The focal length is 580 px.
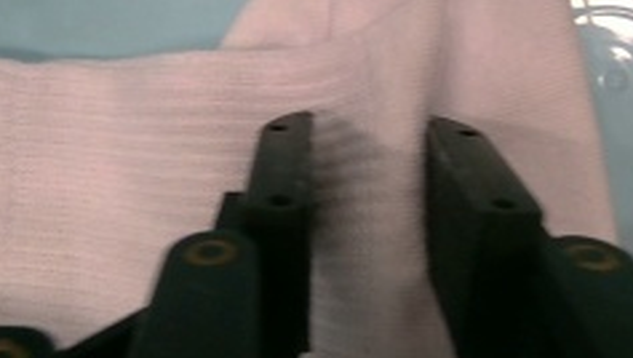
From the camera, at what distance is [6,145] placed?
10.5cm

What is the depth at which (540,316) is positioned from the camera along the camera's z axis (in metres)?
0.071

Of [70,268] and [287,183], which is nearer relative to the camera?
[287,183]

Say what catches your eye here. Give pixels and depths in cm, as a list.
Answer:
- white ribbed sock (89, 145): 10.6 cm

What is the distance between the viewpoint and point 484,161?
8.4 centimetres

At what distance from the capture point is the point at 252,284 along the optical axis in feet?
0.218

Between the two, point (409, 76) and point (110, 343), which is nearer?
point (110, 343)

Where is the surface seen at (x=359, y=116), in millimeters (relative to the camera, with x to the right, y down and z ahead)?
(7, -11, 99)

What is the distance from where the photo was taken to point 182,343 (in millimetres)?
58

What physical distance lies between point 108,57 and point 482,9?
3.00 inches

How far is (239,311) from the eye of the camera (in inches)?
2.46

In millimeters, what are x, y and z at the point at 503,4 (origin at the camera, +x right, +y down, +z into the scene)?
(32, -30, 96)

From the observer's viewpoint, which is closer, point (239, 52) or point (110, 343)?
point (110, 343)

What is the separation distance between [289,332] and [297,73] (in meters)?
0.048

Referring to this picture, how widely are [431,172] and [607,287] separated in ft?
0.105

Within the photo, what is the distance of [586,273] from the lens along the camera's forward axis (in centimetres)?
6.8

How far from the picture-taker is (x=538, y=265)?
73 mm

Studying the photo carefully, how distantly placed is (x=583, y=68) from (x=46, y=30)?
11.4 centimetres
